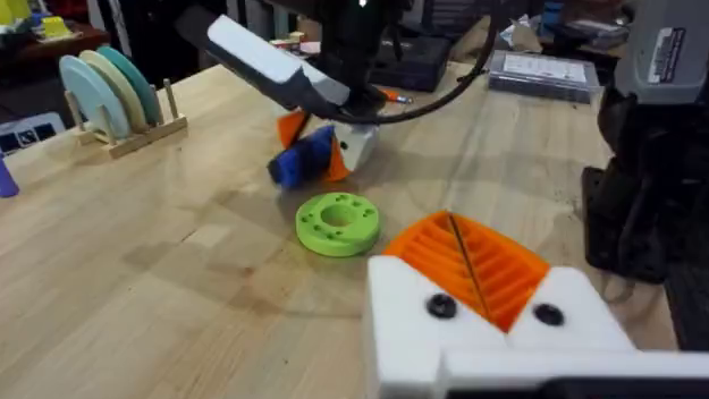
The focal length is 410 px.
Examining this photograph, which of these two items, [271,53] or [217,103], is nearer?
[271,53]

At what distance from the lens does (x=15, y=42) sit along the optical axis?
3.912 ft

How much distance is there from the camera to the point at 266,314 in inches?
13.73

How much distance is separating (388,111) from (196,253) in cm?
41.9

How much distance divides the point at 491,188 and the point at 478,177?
1.12 inches

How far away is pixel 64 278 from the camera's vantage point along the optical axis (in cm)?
37.1

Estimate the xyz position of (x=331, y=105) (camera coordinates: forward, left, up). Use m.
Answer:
(0.402, 0.022, 0.091)

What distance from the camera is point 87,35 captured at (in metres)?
1.360

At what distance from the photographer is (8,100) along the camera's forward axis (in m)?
2.049

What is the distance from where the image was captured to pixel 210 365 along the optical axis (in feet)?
1.011

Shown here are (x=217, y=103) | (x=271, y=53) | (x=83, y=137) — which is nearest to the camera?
(x=271, y=53)

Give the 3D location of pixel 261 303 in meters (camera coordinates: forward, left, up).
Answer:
(0.358, 0.081, -0.090)

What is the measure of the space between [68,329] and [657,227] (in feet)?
1.823

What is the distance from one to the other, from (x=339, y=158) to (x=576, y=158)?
357 mm

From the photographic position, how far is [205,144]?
1.913ft

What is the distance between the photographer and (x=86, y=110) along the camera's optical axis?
0.537 meters

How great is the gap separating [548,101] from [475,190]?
1.222 ft

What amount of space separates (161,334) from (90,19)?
2913mm

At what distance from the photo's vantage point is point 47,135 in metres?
1.341

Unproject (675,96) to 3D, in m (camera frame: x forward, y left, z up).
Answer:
(0.343, -0.264, 0.084)

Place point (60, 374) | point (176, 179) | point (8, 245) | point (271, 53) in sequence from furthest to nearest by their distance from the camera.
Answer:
point (176, 179), point (8, 245), point (271, 53), point (60, 374)

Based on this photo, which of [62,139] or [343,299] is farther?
[62,139]
